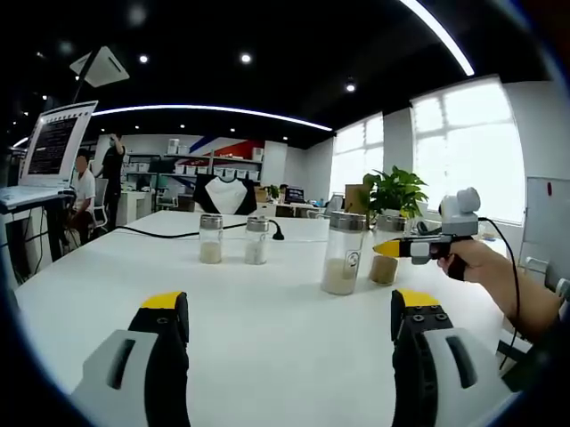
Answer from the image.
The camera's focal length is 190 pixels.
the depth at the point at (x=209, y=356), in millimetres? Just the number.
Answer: 110
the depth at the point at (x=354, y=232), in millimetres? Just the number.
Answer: 244
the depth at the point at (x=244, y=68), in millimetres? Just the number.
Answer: 2301
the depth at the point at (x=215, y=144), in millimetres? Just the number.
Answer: 4939
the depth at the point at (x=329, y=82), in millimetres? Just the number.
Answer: 2528
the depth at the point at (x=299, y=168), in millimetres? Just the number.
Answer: 5708
